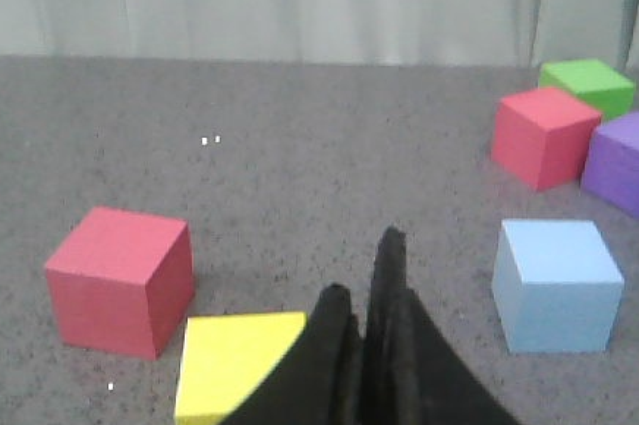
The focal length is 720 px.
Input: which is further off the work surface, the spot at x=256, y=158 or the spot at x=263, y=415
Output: the spot at x=263, y=415
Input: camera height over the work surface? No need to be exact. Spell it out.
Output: thirty-three centimetres
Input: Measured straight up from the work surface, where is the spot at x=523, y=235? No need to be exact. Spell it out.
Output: six centimetres
